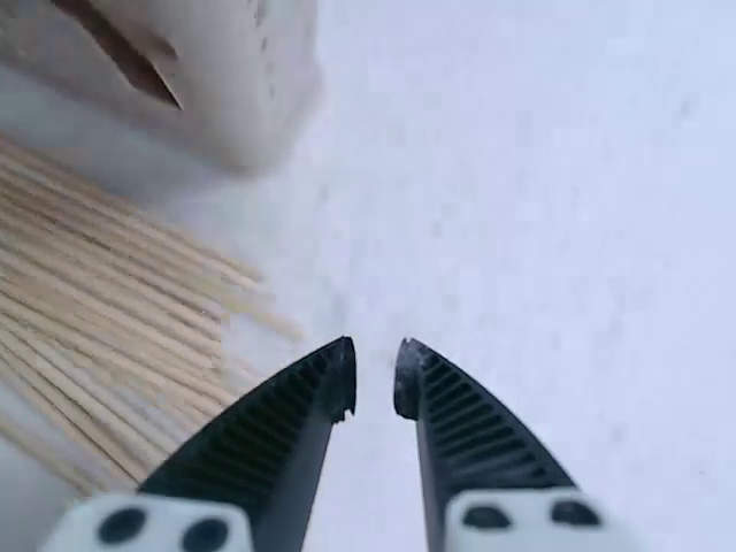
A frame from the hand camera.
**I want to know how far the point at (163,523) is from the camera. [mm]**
It's 72 mm away.

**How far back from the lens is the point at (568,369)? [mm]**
The depth is 252 mm.

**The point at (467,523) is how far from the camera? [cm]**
I'd say 7.3 cm.

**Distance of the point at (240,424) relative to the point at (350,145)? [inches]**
~6.9 in

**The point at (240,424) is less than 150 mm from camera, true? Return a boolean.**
true

